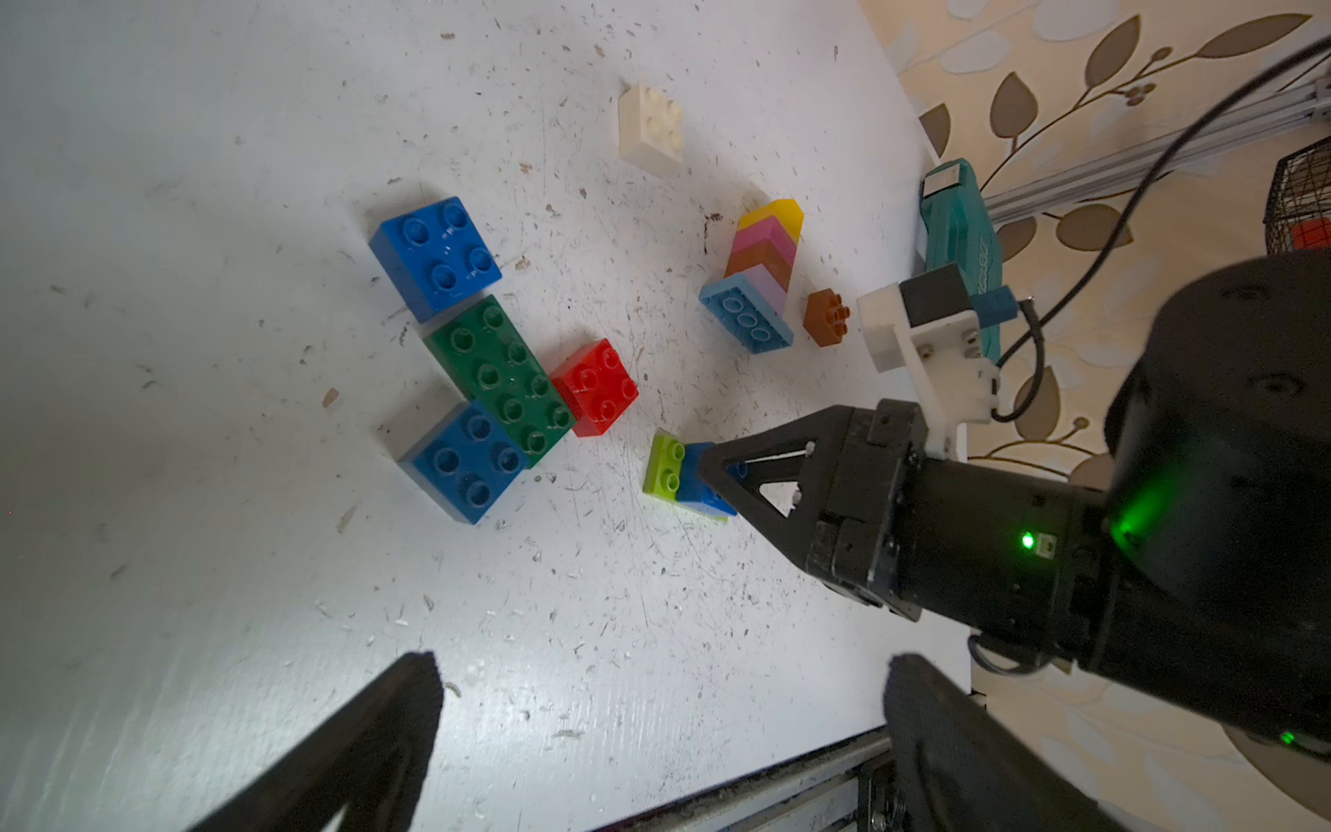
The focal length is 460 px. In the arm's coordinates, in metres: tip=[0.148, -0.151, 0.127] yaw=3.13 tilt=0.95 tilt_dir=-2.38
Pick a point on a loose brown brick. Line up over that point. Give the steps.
Loose brown brick: at (827, 317)
Where the gripper would land: (444, 588)
Offset right in the picture ≈ 0.279 m
Offset up in the picture ≈ 0.160 m
Picture right, in the arm's axes = (cos(yaw), sin(yaw)) = (cos(3.13), sin(3.13)) = (-1.000, 0.012)
Picture up, in the arm's axes = (-sin(yaw), cos(yaw)) = (-0.012, -1.000)
Move = offset right · picture right + offset up · picture up = 0.279 · (-1.000, 0.012) + 0.160 · (-0.012, -1.000) = (-0.281, -0.157) m
Goal = tip + move = (0.148, -0.151) + (-0.281, -0.157) = (-0.133, -0.308) m
Length of the move = √((-0.281)² + (-0.157)²) = 0.322 m
Lined up already (within 0.02 m)? 0.322 ≥ 0.02, so no
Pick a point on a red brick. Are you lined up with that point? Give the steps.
Red brick: at (595, 385)
Where the gripper would land: (444, 588)
Offset right in the picture ≈ 0.050 m
Offset up in the picture ≈ 0.078 m
Picture right, in the arm's axes = (cos(yaw), sin(yaw)) = (cos(3.13), sin(3.13)) = (-1.000, 0.012)
Picture up, in the arm's axes = (-sin(yaw), cos(yaw)) = (-0.012, -1.000)
Move = offset right · picture right + offset up · picture up = 0.050 · (-1.000, 0.012) + 0.078 · (-0.012, -1.000) = (-0.051, -0.077) m
Goal = tip + move = (0.148, -0.151) + (-0.051, -0.077) = (0.097, -0.228) m
Length of the move = √((-0.051)² + (-0.077)²) = 0.092 m
Lined up (within 0.02 m)? 0.092 ≥ 0.02, so no
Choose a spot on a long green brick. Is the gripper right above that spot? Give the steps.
Long green brick: at (501, 378)
Where the gripper would land: (444, 588)
Offset right in the picture ≈ 0.014 m
Offset up in the picture ≈ 0.077 m
Picture right, in the arm's axes = (cos(yaw), sin(yaw)) = (cos(3.13), sin(3.13)) = (-1.000, 0.012)
Picture up, in the arm's axes = (-sin(yaw), cos(yaw)) = (-0.012, -1.000)
Move = offset right · picture right + offset up · picture up = 0.014 · (-1.000, 0.012) + 0.077 · (-0.012, -1.000) = (-0.015, -0.077) m
Goal = tip + move = (0.148, -0.151) + (-0.015, -0.077) = (0.133, -0.228) m
Length of the move = √((-0.015)² + (-0.077)²) = 0.078 m
Lined up (within 0.02 m)? 0.078 ≥ 0.02, so no
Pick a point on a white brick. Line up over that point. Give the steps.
White brick: at (650, 130)
Where the gripper would land: (444, 588)
Offset right in the picture ≈ 0.086 m
Offset up in the picture ≈ 0.213 m
Picture right, in the arm's axes = (cos(yaw), sin(yaw)) = (cos(3.13), sin(3.13)) = (-1.000, 0.012)
Picture up, in the arm's axes = (-sin(yaw), cos(yaw)) = (-0.012, -1.000)
Move = offset right · picture right + offset up · picture up = 0.086 · (-1.000, 0.012) + 0.213 · (-0.012, -1.000) = (-0.089, -0.212) m
Goal = tip + move = (0.148, -0.151) + (-0.089, -0.212) = (0.059, -0.363) m
Length of the move = √((-0.089)² + (-0.212)²) = 0.230 m
Lined up already (within 0.02 m)? 0.230 ≥ 0.02, so no
